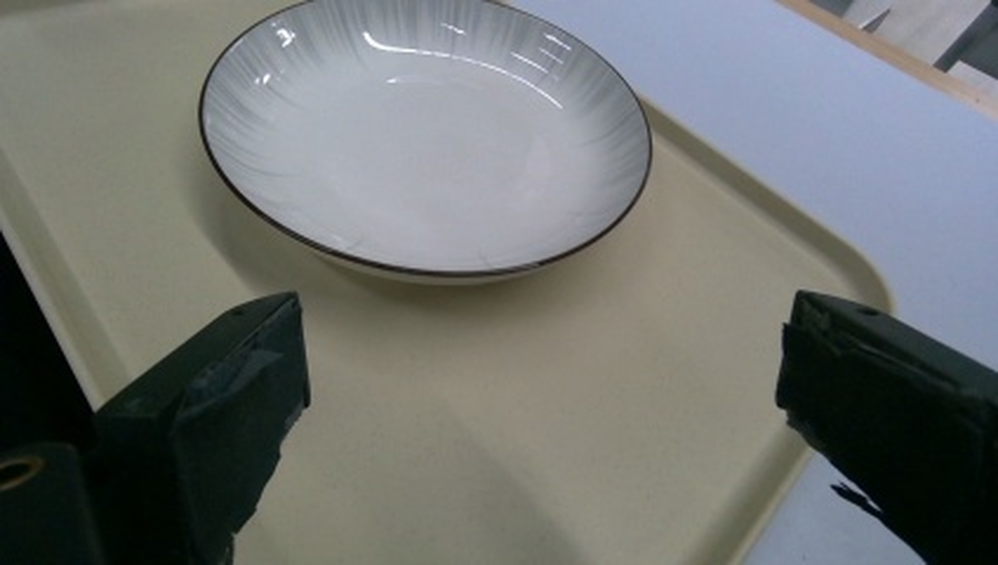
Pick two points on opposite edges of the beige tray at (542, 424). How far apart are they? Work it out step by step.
Physical size ≈ 32.0 cm
Edges: (31, 282), (879, 282)
Apparent size = 879 − 31 = 848 px
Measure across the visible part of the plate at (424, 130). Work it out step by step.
Physical size ≈ 17.1 cm
Edges: (205, 141), (650, 141)
Apparent size = 650 − 205 = 445 px
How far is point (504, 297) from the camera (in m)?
0.20
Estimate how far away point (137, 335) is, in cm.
16.7
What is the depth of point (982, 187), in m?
0.30
